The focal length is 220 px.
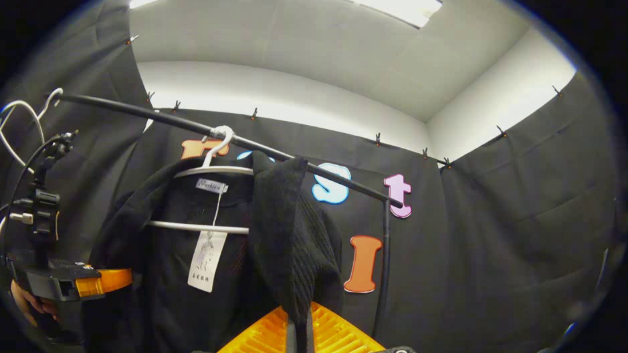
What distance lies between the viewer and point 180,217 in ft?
0.866

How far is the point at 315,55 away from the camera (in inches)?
85.32

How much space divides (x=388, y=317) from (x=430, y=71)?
2742mm

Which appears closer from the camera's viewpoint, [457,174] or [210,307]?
[210,307]

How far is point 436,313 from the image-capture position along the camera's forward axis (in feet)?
2.617

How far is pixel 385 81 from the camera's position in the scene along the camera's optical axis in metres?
2.356

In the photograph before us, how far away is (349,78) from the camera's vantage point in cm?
243.4

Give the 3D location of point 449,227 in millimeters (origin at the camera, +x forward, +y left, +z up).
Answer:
(1128, -863, -332)

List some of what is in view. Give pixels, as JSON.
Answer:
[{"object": "jacket", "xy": [287, 234]}, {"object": "empty wire hanger", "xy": [17, 131]}]

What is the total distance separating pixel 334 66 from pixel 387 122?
1.000 meters

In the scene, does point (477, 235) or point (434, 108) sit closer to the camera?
point (477, 235)

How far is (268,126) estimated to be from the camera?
1.289m

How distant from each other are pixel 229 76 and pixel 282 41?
30.79 inches

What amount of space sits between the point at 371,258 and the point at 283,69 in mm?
2519

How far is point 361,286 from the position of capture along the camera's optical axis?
863 millimetres

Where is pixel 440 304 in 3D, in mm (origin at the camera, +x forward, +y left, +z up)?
(831, -730, -761)

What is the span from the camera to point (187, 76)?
2.033 m

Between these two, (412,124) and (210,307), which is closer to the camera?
(210,307)
